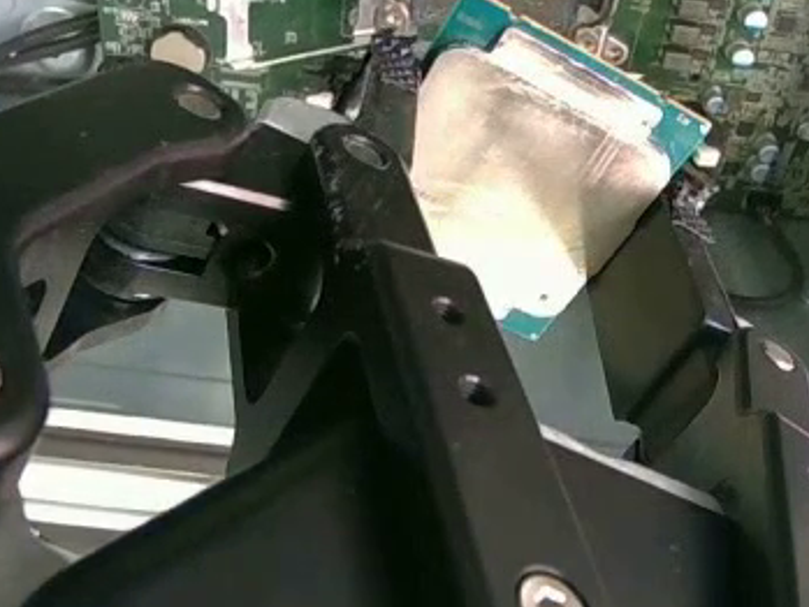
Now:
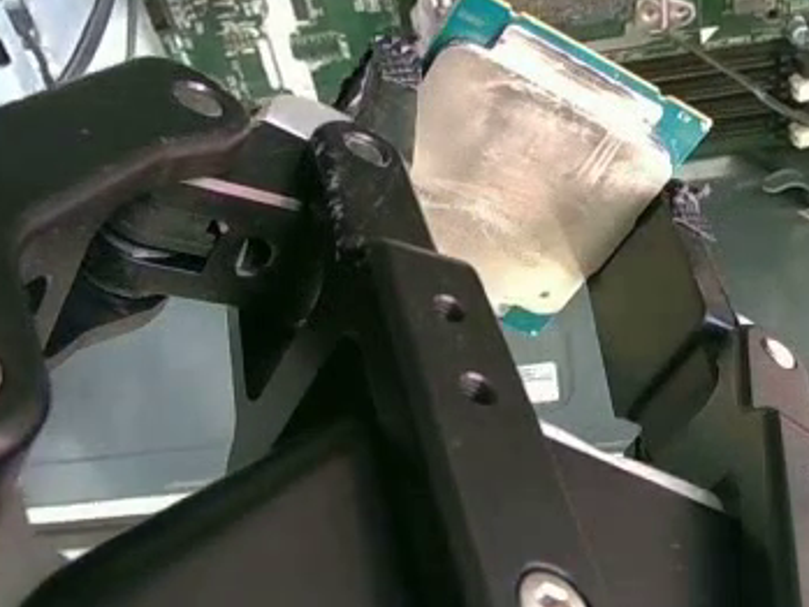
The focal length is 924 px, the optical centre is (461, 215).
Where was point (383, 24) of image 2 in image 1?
out of view
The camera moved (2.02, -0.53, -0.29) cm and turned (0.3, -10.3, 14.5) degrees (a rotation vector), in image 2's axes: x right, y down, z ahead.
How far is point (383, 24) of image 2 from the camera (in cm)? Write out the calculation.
Same point in image 1: out of view, so can't triangulate
Depth ≈ 33.4 cm
